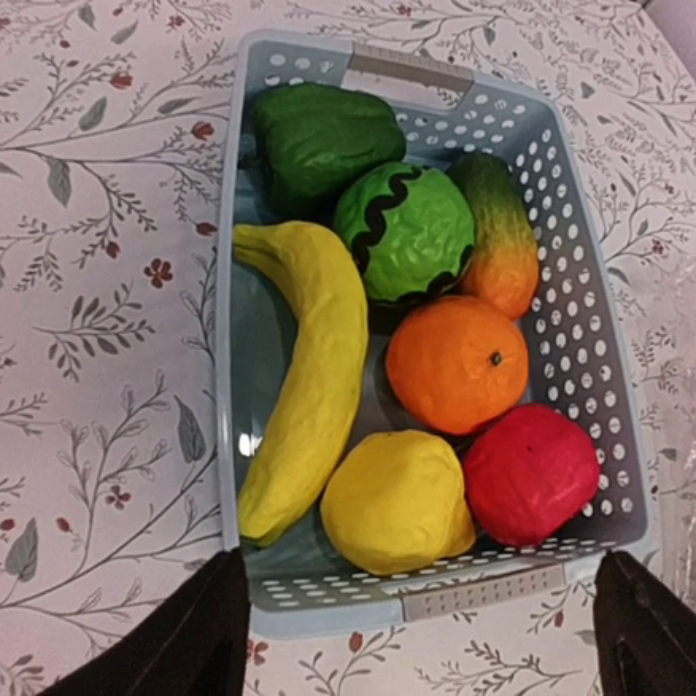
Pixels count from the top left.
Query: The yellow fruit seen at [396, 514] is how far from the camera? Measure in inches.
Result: About 8.6 inches.
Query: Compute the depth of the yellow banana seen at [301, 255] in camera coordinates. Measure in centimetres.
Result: Depth: 25.0 centimetres.
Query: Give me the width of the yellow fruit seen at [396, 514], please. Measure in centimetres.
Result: Around 6.5 centimetres across.
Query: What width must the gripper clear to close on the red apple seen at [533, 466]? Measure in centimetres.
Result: The red apple seen at [533, 466]: about 6.9 centimetres.
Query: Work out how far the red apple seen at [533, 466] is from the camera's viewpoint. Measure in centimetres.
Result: 24.8 centimetres from the camera.
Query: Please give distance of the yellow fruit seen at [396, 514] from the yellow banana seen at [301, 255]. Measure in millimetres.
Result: Best guess: 125 millimetres.
